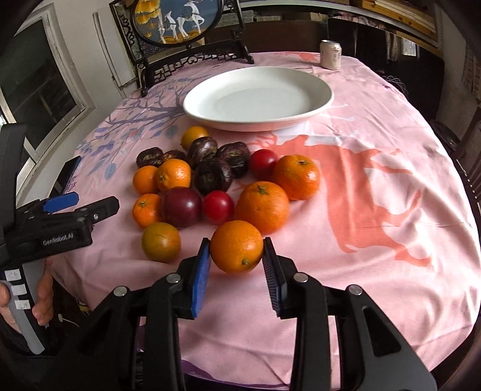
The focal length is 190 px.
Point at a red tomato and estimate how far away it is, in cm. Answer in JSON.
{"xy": [218, 205], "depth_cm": 15.5}
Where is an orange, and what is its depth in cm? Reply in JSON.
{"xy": [236, 247], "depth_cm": 10.1}
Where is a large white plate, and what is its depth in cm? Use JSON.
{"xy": [256, 98], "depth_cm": 30.0}
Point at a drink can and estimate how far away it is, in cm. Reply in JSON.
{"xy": [331, 50], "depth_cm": 34.6}
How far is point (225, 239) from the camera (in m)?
0.10
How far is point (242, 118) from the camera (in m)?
0.26
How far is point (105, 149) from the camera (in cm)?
32.3
